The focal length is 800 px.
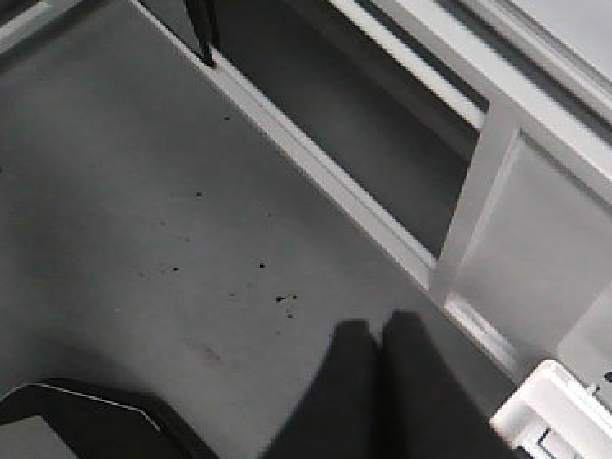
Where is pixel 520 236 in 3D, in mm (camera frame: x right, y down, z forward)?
(135, 5, 498)

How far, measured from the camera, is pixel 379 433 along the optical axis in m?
0.091

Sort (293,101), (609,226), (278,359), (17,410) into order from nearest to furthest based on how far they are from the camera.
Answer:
1. (609,226)
2. (293,101)
3. (17,410)
4. (278,359)

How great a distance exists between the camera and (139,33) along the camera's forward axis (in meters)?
1.285

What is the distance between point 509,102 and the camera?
1.235ft

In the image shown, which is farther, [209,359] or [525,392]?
[209,359]

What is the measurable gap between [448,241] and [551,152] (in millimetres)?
213

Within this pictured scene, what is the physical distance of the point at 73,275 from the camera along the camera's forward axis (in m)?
1.155

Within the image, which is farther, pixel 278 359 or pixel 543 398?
pixel 278 359

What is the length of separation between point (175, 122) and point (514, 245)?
807 millimetres

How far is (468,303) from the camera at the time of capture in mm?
686

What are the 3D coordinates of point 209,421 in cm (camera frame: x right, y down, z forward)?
(-12.0, 24.3, 107.2)

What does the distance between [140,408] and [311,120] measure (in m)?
0.474

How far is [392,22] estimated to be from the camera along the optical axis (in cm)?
44.4

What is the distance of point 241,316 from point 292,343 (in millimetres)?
79

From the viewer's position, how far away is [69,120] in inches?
48.89

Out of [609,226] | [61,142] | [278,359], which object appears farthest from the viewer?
[61,142]

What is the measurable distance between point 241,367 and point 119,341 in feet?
0.544

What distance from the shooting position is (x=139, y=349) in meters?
1.111

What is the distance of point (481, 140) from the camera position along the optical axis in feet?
1.418

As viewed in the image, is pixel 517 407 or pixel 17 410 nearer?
pixel 517 407

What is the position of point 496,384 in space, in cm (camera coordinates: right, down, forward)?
(24.7, 20.0, 105.1)

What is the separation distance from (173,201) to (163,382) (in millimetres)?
256
